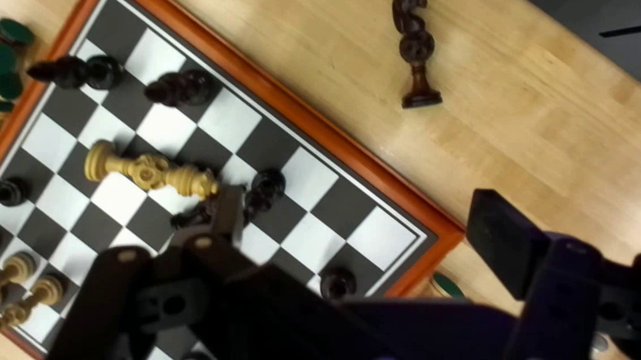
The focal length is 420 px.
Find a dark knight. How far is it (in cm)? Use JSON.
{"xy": [416, 48], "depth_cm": 30.8}
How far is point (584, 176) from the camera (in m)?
0.328
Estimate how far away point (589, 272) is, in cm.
10.3
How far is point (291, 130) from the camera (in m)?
0.339
